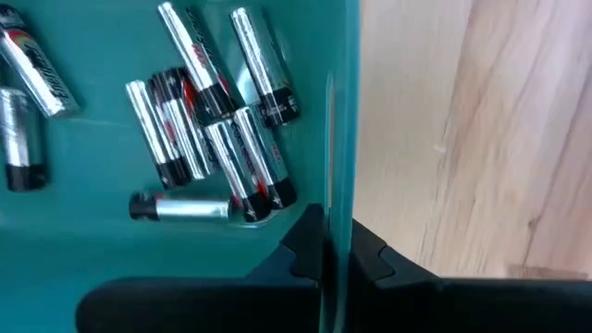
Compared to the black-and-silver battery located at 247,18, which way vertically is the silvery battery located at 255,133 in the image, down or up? down
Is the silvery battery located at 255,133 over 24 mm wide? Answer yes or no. no
